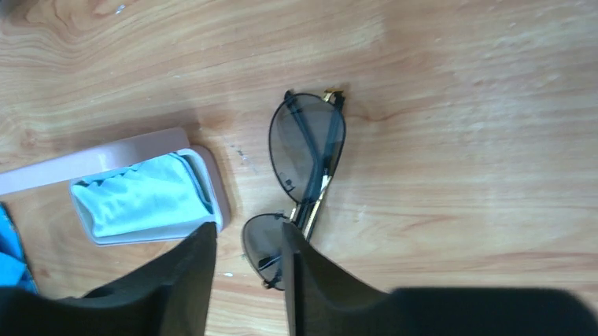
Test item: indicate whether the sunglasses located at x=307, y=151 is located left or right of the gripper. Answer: right
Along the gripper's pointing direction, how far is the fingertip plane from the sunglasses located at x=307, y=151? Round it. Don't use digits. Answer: eight centimetres
